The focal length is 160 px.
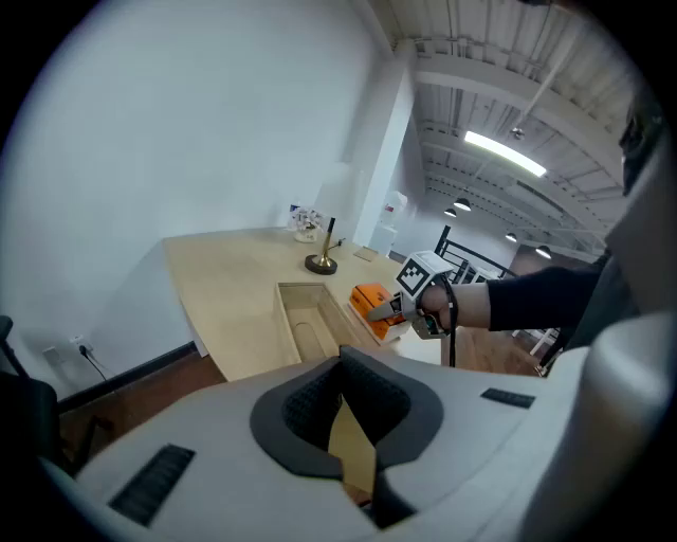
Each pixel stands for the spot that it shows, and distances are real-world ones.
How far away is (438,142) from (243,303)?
4138mm

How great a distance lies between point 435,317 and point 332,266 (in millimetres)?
404

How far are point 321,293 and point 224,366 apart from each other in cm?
23.8

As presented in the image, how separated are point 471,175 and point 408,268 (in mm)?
5424

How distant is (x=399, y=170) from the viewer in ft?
8.910

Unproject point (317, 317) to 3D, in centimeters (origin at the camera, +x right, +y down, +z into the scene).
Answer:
(-5.0, 10.7, 35.3)

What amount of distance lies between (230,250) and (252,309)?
13.60 inches

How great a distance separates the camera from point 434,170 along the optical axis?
397.0 centimetres

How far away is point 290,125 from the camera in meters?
0.694

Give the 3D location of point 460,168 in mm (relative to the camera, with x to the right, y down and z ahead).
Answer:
(3377, -2835, 3381)

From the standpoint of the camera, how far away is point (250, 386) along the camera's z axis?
0.060m

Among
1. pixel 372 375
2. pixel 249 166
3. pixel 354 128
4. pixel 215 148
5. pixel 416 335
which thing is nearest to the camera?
pixel 372 375

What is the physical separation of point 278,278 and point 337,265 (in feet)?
0.929

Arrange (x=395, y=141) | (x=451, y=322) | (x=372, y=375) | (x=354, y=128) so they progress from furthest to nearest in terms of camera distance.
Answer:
(x=395, y=141), (x=354, y=128), (x=451, y=322), (x=372, y=375)

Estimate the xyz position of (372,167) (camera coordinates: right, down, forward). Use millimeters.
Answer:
(285, -883, 1223)

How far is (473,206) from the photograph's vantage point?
4098 mm

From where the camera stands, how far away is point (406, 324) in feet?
1.108

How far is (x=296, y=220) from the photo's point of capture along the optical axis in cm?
74.8

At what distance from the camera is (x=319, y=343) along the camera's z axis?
29.5 centimetres

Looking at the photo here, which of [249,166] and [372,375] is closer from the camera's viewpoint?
[372,375]

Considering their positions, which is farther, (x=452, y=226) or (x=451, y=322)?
(x=452, y=226)

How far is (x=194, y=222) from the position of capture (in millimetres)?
550

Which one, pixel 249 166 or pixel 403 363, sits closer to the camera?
pixel 403 363
